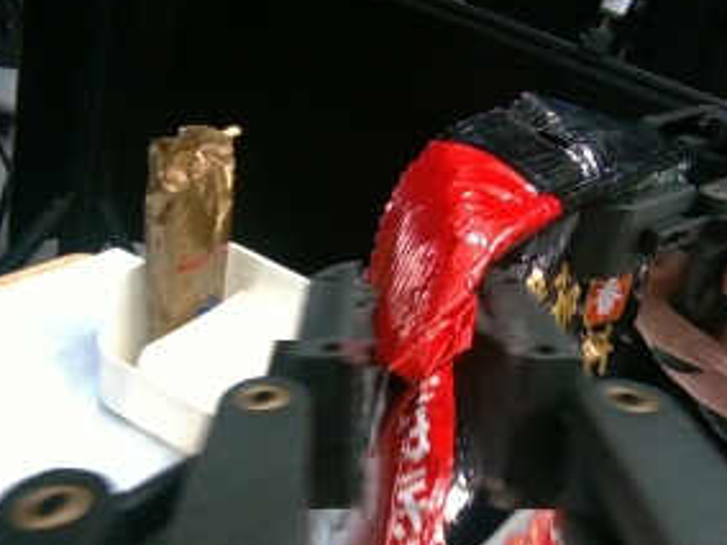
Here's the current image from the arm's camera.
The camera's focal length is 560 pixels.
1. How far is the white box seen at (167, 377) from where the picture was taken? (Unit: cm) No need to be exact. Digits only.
35
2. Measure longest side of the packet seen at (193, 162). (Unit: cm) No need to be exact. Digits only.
13
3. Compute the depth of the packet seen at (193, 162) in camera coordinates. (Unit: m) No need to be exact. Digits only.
0.36
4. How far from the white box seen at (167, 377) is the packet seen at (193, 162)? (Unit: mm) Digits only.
139
